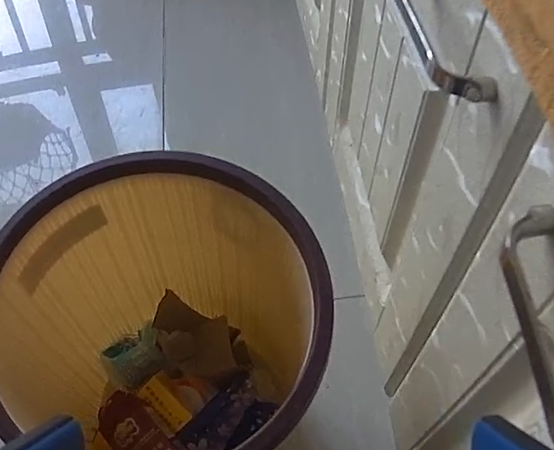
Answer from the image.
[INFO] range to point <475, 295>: 31 centimetres
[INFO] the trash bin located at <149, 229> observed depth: 50 centimetres
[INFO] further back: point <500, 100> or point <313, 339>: Point <313, 339>
